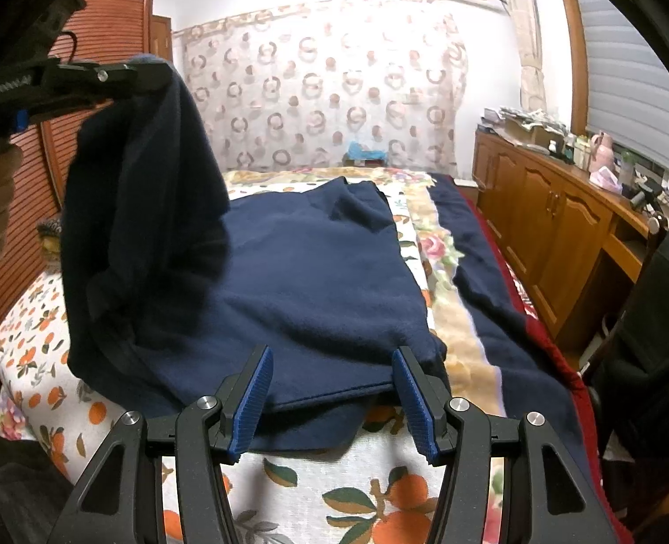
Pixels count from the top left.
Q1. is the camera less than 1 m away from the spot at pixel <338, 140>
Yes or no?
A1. No.

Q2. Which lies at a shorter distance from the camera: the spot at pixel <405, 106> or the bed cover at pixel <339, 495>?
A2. The bed cover at pixel <339, 495> is the nearer one.

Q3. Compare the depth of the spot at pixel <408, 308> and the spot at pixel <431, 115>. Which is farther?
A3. I think the spot at pixel <431, 115>.

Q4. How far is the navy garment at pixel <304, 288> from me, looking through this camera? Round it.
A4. Maybe 0.2 m.

